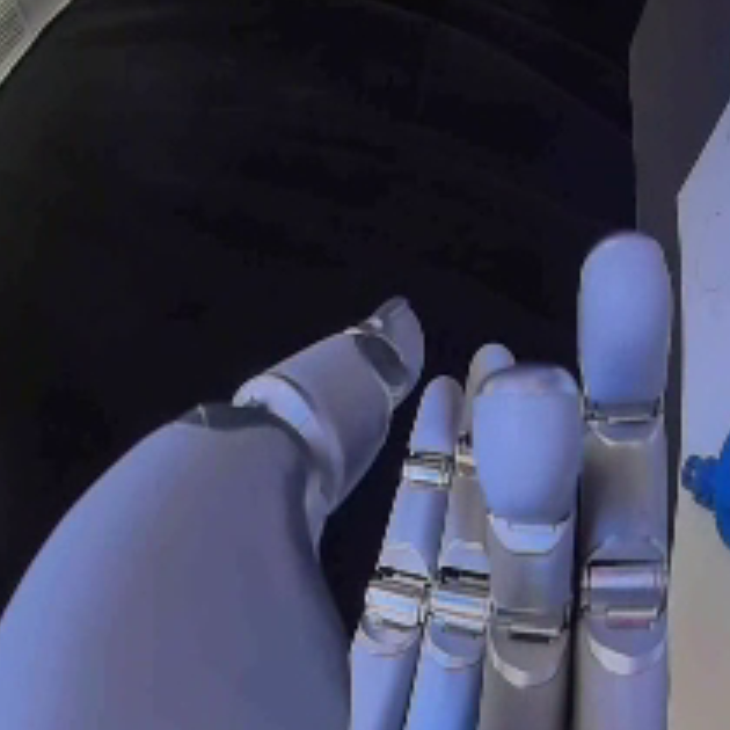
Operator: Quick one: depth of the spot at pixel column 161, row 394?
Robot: 65.8 cm.
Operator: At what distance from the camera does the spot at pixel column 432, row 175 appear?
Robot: 79.4 cm.
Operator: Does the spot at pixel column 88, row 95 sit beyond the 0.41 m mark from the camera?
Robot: Yes.
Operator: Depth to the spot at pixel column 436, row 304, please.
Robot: 71.0 cm.
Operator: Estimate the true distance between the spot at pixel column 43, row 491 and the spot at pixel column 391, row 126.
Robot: 76.5 cm.
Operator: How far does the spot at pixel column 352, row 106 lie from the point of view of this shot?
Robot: 86.0 cm.
